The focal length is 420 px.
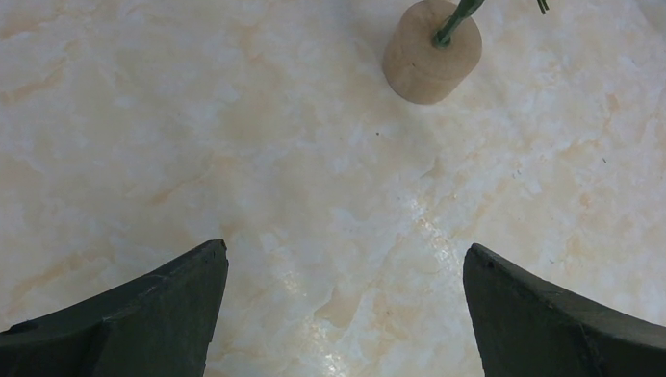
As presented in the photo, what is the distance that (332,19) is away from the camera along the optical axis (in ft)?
1.273

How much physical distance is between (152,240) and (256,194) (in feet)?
0.290

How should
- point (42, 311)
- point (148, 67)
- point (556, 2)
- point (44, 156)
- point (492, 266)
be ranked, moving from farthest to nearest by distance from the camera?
1. point (556, 2)
2. point (148, 67)
3. point (44, 156)
4. point (42, 311)
5. point (492, 266)

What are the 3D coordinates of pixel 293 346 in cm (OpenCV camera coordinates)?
(-3.2, 12.7, 32.9)

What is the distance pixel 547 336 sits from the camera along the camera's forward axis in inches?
3.37

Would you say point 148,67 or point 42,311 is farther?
point 148,67

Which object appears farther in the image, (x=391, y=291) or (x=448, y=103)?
(x=448, y=103)

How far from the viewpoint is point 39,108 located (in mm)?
331

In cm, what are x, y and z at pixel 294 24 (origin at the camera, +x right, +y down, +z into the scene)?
(-3.4, -14.8, 38.1)

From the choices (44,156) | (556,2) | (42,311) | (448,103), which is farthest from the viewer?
(556,2)

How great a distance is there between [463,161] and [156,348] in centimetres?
33.5

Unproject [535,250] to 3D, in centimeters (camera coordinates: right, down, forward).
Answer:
(18.7, 5.8, 37.8)

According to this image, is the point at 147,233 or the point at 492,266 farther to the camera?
the point at 147,233

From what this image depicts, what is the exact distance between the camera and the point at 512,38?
0.417 meters

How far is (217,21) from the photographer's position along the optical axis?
1.211ft

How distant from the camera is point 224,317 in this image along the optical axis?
12.77 inches

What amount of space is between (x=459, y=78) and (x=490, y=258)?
0.256 metres

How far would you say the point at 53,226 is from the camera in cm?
31.7

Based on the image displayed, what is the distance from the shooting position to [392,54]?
36.4cm

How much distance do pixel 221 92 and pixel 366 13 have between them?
0.510 feet

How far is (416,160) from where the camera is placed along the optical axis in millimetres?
376

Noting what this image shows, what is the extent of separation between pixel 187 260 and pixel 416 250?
0.866 ft

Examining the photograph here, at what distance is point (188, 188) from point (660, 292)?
0.451 meters
